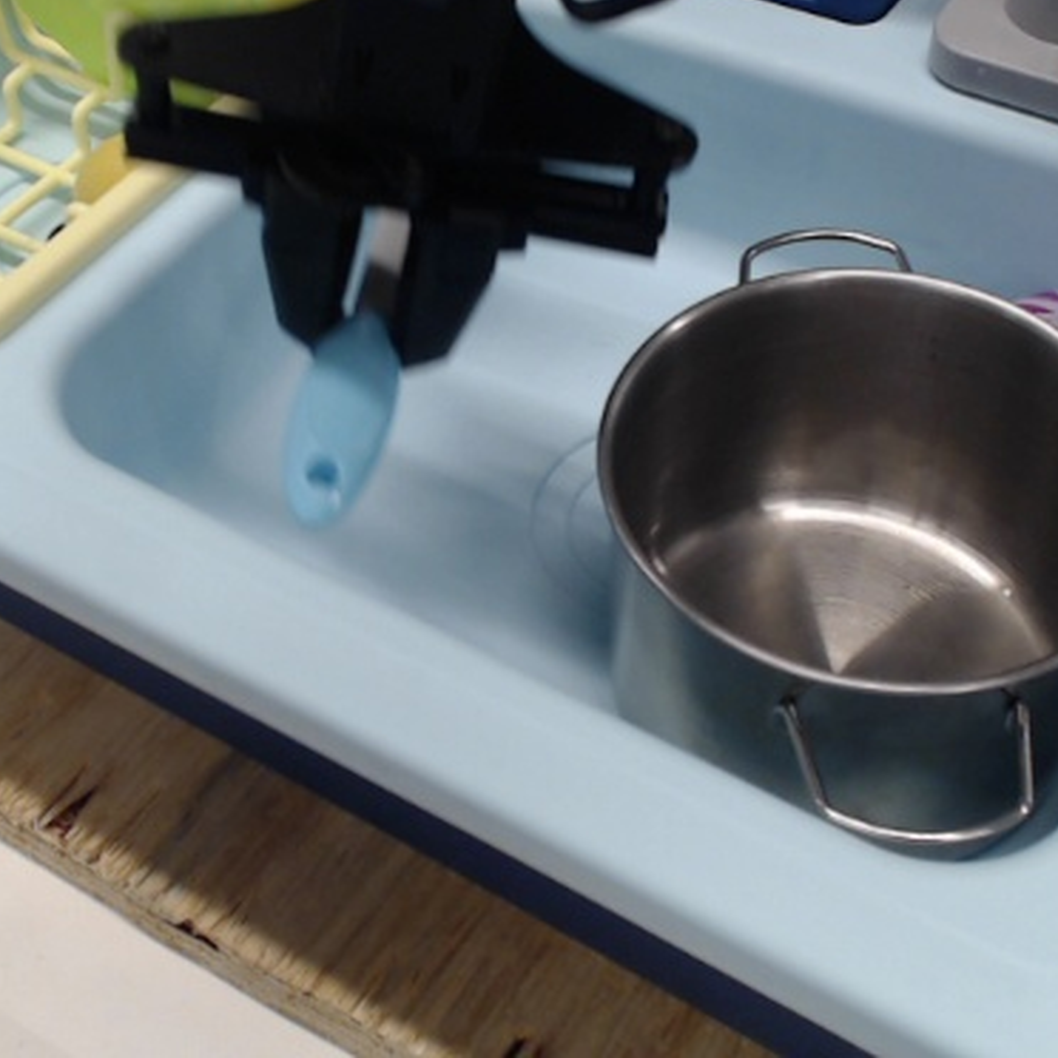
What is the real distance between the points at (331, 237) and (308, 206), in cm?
0.9
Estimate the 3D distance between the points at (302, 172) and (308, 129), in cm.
0.8
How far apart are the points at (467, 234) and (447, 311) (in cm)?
2.3
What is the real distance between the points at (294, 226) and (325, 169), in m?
0.014
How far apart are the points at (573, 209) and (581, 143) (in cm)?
1.8
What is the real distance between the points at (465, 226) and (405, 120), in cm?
2.4
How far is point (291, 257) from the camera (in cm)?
32.4
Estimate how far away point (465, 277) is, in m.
0.322
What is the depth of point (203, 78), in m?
0.299
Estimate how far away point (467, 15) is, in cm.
27.7
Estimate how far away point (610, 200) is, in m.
0.321
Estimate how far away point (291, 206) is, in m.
0.312
